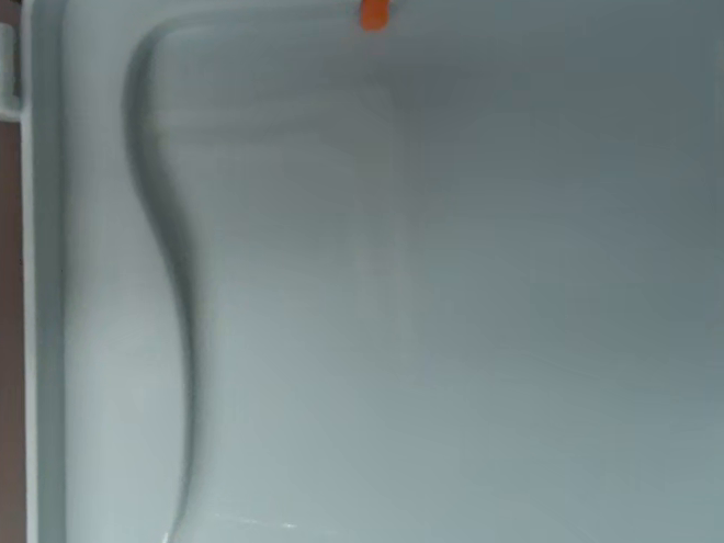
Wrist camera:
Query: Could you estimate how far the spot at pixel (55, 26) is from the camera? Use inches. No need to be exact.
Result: 6 inches
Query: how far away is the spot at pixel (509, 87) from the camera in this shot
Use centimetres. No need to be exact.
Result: 18 centimetres
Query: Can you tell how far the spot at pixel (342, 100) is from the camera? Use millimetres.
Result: 179 millimetres
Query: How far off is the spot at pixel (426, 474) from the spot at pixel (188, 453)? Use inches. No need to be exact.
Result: 2 inches
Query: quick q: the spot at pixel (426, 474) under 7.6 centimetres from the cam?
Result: No
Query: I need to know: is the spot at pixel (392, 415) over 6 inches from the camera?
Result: Yes
